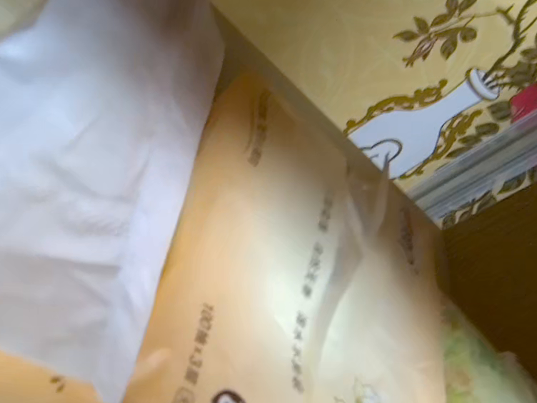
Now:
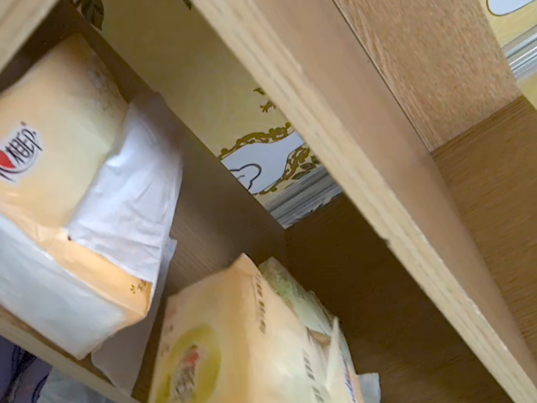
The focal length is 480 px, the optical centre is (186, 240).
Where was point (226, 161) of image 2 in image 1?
[355, 137]
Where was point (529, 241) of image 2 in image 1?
out of view
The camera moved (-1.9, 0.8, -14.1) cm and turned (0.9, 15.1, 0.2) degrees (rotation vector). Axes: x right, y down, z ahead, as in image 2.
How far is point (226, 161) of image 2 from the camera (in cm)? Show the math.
Match in image 1: (355, 137)
Lens distortion: small, but non-square pixels can throw off triangulation
Depth by eye ≈ 80.4 cm
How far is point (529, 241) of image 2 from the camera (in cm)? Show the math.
Match in image 1: out of view, so can't triangulate
Depth by eye ≈ 31.7 cm
